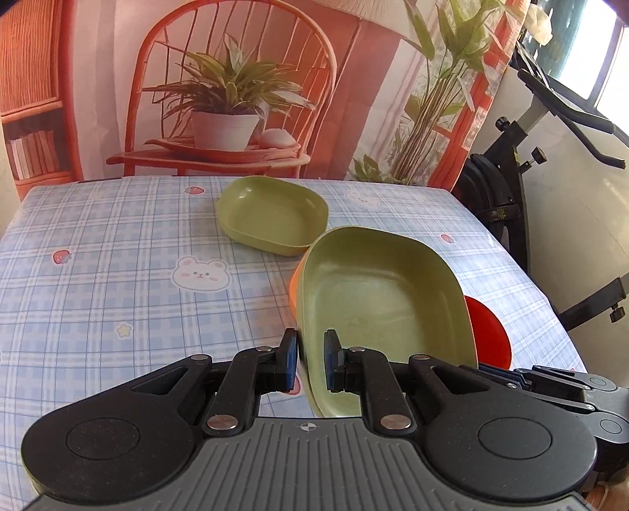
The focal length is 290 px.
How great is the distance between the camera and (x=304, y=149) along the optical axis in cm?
57.1

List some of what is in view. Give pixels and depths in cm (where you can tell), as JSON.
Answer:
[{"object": "green plate", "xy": [377, 299]}, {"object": "checked tablecloth", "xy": [118, 244], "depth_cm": 27.0}]

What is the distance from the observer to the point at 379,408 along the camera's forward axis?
0.064 m

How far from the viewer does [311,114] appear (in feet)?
1.670

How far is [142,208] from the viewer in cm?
31.7

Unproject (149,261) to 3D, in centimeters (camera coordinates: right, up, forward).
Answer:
(-16.2, 0.6, 26.8)

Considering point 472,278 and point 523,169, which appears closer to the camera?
point 472,278

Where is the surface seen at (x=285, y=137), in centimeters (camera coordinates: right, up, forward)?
(-4.5, 25.5, 53.2)

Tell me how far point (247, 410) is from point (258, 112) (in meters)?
0.517

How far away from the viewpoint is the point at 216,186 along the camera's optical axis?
388 mm

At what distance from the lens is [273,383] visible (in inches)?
3.76

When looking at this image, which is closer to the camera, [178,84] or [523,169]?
[178,84]

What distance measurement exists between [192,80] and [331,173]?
0.370m

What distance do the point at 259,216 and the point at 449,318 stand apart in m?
0.254

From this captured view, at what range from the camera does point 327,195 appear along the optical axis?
442mm

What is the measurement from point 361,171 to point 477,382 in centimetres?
65.4

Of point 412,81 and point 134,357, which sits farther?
point 412,81

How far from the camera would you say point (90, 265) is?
23.9cm
